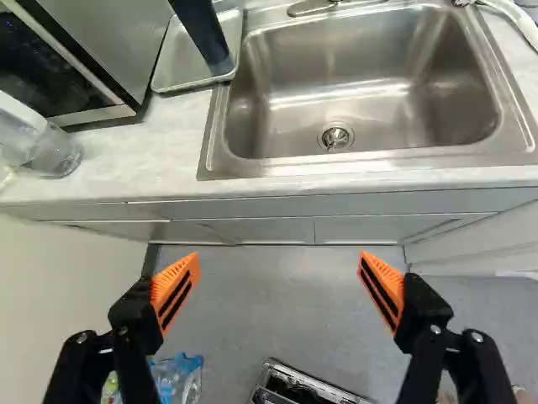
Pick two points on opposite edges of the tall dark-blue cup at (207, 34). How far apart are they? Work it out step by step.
True size: about 5.5 cm
Opposite edges: (194, 42), (221, 27)
Size in pixels = sqrt((221 - 194)^2 + (42 - 27)^2) = 31 px
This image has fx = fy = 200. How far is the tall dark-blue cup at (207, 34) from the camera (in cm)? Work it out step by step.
Distance from the camera = focal length * true size / size in pixels = 200 * 5.5 / 31 = 35.5 cm
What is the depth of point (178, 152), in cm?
38.6
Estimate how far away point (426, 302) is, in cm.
10.6
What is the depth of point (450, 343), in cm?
10.0
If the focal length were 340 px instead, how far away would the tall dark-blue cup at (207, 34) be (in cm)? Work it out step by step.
Distance from the camera = focal length * true size / size in pixels = 340 * 5.5 / 31 = 60.3 cm
